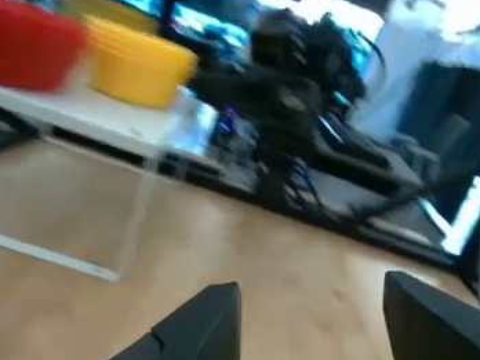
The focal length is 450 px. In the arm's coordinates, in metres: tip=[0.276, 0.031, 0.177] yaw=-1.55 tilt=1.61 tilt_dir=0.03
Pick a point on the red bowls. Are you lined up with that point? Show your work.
Red bowls: pixel (8, 33)
Where the gripper would land if lowered straight down: below the picture
Gap right in the picture ~ -0.218 m
Gap up in the picture ~ 0.257 m
Picture right, in the arm's axes = (cos(yaw), sin(yaw)) = (cos(-1.55), sin(-1.55)) = (0.021, -1.000)
Picture up, in the arm's axes = (-sin(yaw), cos(yaw)) = (1.000, 0.021)
Move = gap right * picture right + gap up * picture up = -0.218 * (0.021, -1.000) + 0.257 * (1.000, 0.021) = (0.252, 0.223) m
New position = tip + move = (0.276, 0.031) + (0.252, 0.223) = (0.528, 0.254) m
Length of the move = sqrt(0.252**2 + 0.223**2) = 0.337 m
Lined up (within 0.02 m)? 0.337 >= 0.02, so no
